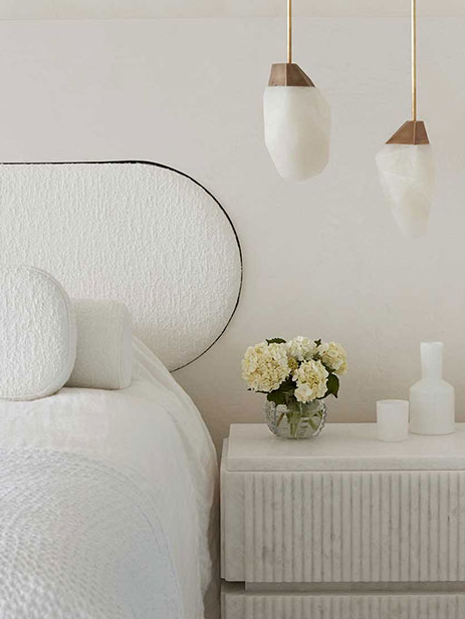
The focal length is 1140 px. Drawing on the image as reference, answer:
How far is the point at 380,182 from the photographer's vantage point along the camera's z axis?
228 centimetres

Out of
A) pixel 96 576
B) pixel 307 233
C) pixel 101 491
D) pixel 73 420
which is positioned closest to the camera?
pixel 96 576

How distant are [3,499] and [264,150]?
1.44 meters

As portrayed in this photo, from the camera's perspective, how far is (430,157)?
219 centimetres

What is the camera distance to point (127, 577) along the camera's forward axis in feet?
4.30

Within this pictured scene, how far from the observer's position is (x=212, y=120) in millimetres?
2653

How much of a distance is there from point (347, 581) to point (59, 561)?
1.15 meters

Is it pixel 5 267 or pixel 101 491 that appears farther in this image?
pixel 5 267

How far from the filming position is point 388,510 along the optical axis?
2252 millimetres

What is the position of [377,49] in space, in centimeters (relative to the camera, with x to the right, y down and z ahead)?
(34, -60, 263)

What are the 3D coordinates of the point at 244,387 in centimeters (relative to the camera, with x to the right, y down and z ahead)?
(3, 19, 270)

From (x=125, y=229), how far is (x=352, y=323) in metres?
0.58

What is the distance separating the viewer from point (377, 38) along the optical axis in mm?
2626

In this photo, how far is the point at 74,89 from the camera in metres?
2.67

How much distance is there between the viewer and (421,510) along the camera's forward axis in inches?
88.6

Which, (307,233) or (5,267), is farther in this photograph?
(307,233)

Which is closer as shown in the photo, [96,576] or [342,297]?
[96,576]

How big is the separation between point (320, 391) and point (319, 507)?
0.79 ft

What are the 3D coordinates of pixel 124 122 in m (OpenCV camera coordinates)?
(-0.25, -0.44, 2.67)

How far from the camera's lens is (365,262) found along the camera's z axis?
105 inches

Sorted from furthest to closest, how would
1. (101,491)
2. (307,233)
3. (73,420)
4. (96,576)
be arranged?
(307,233) → (73,420) → (101,491) → (96,576)

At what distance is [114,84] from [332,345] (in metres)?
0.81

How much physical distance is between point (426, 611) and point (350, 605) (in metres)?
0.15
